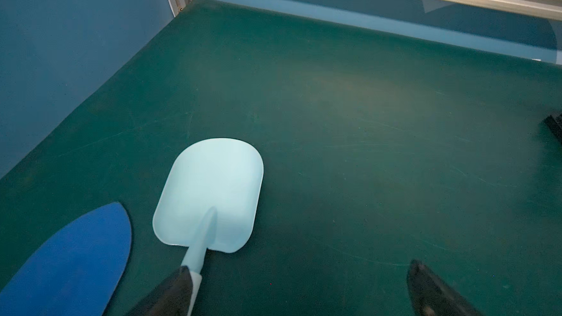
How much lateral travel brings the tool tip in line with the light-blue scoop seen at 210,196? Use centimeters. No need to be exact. That's 6 centimeters to the left.
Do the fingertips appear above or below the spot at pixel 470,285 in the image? In the image, the fingertips are above the spot at pixel 470,285.
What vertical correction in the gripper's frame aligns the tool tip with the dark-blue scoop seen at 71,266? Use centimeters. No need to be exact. Move 3 centimeters down.
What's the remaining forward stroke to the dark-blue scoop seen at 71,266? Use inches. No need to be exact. Still 1 inch.
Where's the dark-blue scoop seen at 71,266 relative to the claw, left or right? Left, judging by the image.
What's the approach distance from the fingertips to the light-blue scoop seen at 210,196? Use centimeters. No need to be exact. 7 centimeters more.
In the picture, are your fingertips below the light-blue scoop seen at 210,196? Yes.
